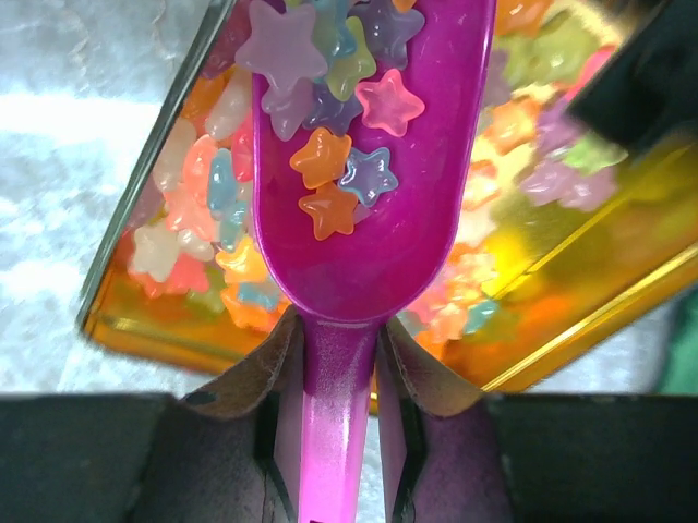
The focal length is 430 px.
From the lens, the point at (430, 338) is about 9 in away.
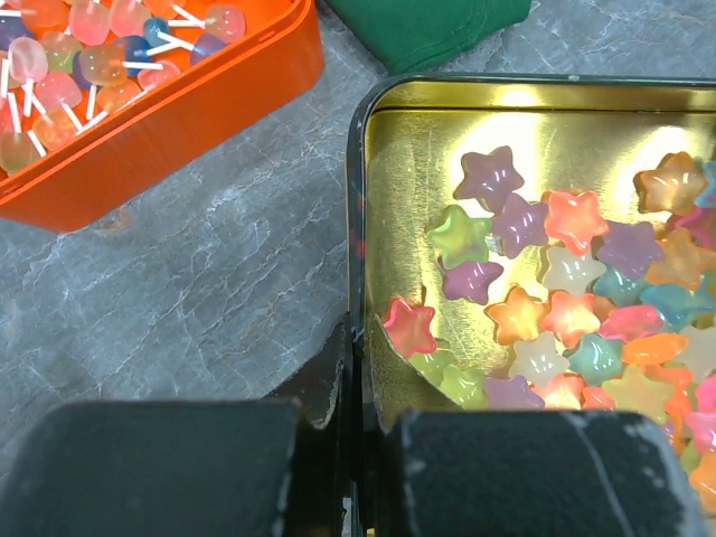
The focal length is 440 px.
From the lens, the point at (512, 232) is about 6 in away.
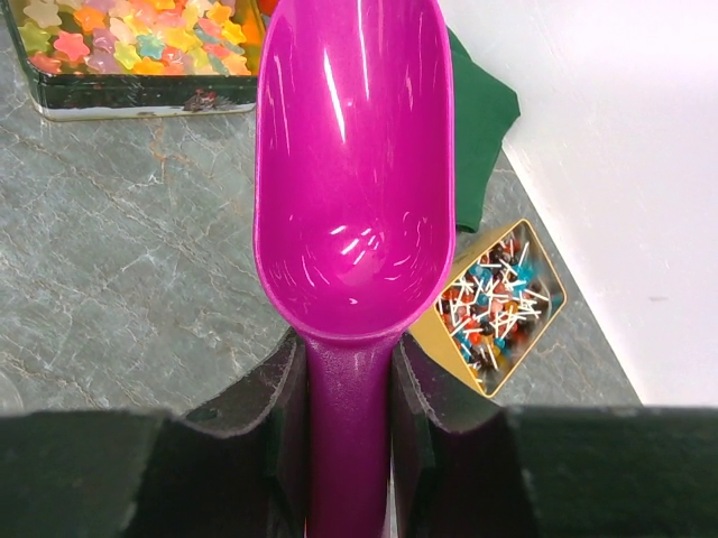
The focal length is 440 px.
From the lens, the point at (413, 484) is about 3 in away.
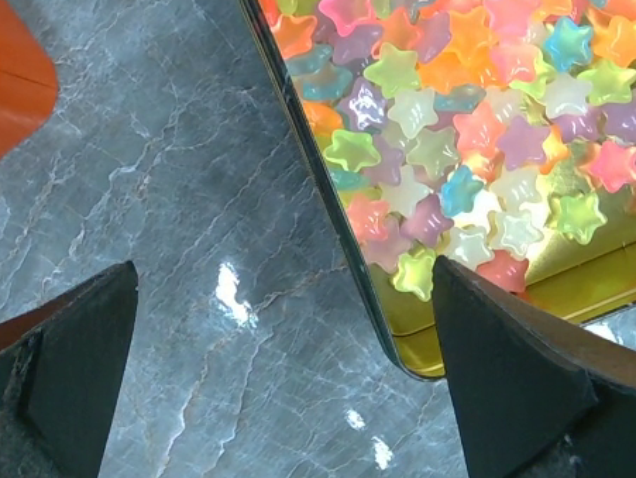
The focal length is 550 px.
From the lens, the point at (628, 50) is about 9 in away.
